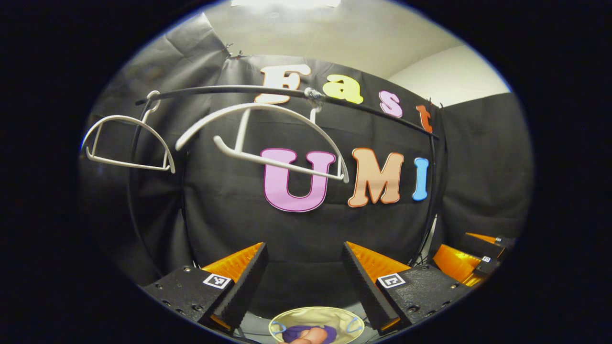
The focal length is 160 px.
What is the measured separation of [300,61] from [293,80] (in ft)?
0.739

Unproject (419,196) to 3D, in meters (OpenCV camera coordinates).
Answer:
(0.637, 0.148, 0.674)

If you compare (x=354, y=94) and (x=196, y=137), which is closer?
(x=196, y=137)

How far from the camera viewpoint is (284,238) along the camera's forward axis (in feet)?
1.912

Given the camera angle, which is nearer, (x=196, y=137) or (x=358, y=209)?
(x=196, y=137)

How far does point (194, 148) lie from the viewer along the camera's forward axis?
0.498m

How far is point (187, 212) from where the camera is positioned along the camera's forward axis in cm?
47.7

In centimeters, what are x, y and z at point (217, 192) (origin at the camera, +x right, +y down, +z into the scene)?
(-34.5, 8.6, 52.6)

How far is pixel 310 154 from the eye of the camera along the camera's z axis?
0.610 metres

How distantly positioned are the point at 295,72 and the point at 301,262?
1056 millimetres

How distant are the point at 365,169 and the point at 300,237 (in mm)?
431

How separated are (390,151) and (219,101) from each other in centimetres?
85.9

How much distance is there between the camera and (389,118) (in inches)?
12.57

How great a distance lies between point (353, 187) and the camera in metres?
0.626

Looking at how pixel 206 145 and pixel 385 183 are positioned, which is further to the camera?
pixel 385 183

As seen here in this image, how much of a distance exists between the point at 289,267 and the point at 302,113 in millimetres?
801

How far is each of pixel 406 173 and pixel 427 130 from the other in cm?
47.6

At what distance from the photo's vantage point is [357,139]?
2.105 feet

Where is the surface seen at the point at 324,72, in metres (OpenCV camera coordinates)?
(0.107, -0.649, 0.679)

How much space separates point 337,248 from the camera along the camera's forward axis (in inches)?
24.31

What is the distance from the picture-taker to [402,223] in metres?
0.660
